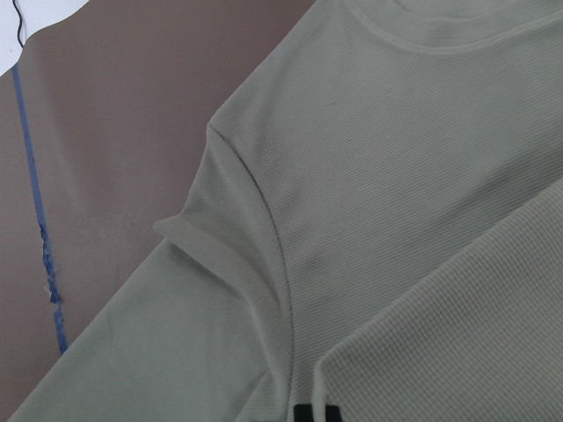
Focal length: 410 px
> How far is point (267, 183) from where the picture was taken? [inches] Format: JSON
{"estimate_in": 11.8}
> How far does the camera sit from point (439, 344)? [inches] Format: JSON
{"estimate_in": 6.7}
> How distant is point (267, 183) from point (281, 22)? [inches] Format: JSON
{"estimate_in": 5.1}
> Of point (396, 212) and point (369, 331), which is a longer way from the camera? Format: JSON
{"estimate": "point (396, 212)"}
> Please give distance of point (210, 163) from point (369, 331). [inches] Format: JSON
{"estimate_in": 8.0}
> Depth of point (20, 119) from the viewer? [inches] Format: JSON
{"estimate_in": 17.2}
> distance point (396, 212) and point (20, 119)
[inches] Format: JSON
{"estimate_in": 16.1}
> Distance of point (281, 22) from camera < 8 inches? Format: JSON
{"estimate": false}
